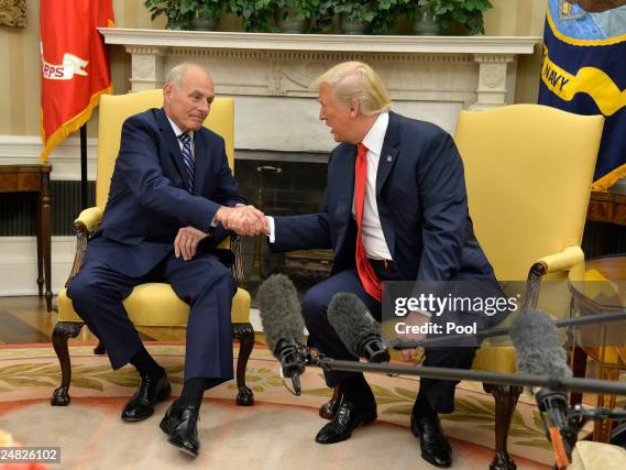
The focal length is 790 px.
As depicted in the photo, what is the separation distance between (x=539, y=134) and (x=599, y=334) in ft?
4.77

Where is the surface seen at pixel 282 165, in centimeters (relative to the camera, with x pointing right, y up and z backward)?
(-18, 42, -475)

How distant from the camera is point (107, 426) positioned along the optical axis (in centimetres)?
279

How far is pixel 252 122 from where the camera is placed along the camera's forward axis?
15.4 feet

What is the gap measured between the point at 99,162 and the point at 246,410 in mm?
1226

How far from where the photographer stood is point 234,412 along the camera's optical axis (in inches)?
117

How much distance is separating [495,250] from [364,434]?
82 cm

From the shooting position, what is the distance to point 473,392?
3216mm

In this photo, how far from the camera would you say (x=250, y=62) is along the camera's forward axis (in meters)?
4.64

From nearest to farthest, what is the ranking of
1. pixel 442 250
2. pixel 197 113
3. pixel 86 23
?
1. pixel 442 250
2. pixel 197 113
3. pixel 86 23

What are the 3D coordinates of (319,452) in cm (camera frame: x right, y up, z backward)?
(2, -72, -263)

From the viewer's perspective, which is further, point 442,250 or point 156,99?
point 156,99

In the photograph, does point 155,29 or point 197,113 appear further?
point 155,29

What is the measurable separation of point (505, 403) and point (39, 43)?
371 cm

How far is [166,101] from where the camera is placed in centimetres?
304

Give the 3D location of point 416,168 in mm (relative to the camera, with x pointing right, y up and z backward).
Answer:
(335, 214, -2565)

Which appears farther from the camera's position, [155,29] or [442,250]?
[155,29]

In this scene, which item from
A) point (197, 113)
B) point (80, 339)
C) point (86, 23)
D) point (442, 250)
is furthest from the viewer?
point (86, 23)

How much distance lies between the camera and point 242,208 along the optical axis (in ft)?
9.22

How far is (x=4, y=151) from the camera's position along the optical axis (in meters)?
4.85

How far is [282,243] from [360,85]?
59cm

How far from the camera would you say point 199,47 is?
15.1 ft

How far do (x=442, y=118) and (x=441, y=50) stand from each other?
40 cm
